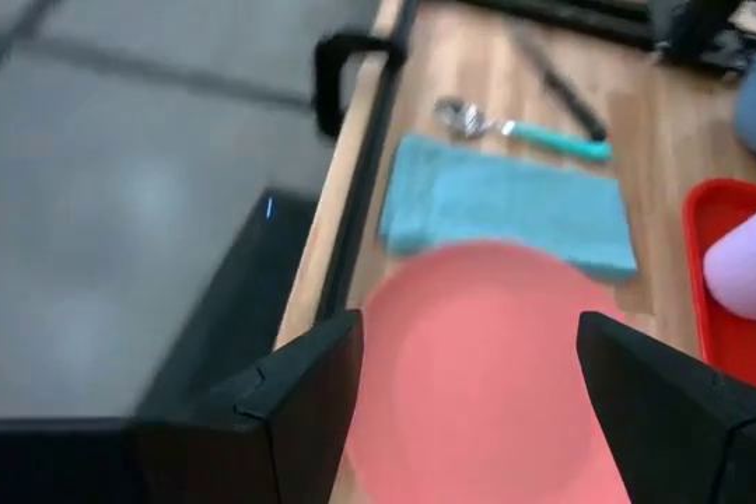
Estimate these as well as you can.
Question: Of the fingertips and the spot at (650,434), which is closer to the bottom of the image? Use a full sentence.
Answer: The spot at (650,434) is closer to the bottom edge than the fingertips.

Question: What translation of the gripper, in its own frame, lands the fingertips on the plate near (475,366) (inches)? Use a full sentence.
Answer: The hand-frame displacement from the fingertips to the plate near (475,366) is 0.8 inches to the right, 6.1 inches down and 8.6 inches forward.

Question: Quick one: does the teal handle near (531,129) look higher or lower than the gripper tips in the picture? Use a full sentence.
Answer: The teal handle near (531,129) is higher in the picture.

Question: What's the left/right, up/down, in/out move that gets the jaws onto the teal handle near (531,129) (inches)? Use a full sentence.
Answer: From the current fingertip position, the teal handle near (531,129) is reached by moving 3.5 inches to the right, 0.7 inches up and 15.8 inches forward.

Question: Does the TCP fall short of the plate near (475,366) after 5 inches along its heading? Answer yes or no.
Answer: yes

